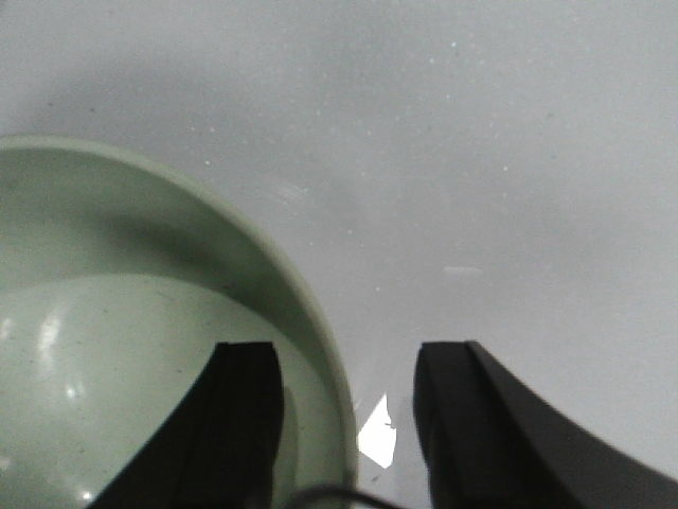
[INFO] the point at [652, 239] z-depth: 15.8 cm
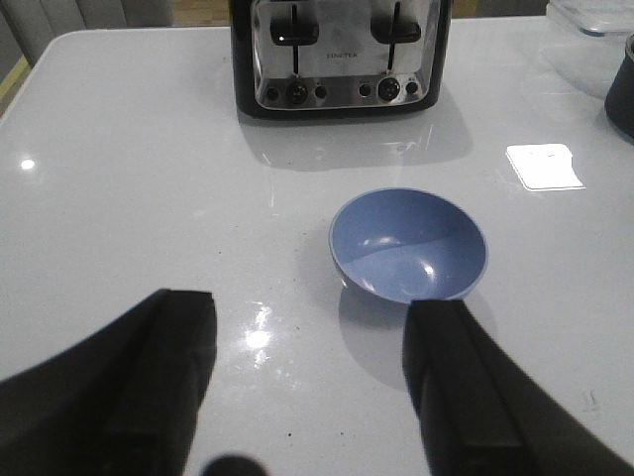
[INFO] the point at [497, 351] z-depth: 9.2 cm
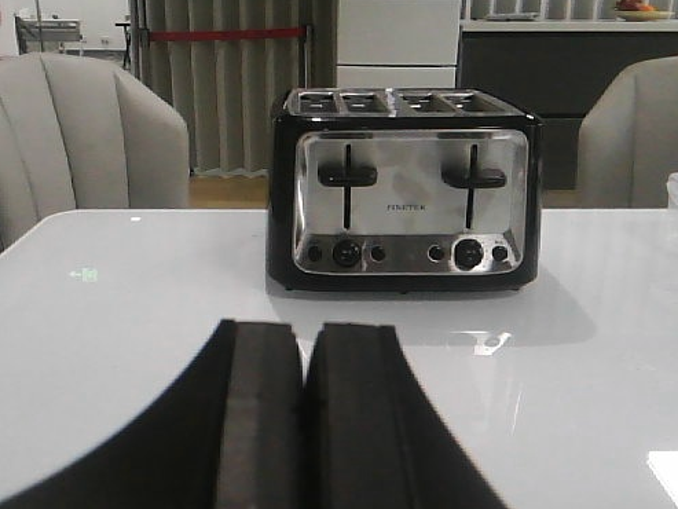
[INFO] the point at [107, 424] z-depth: 45.5 cm
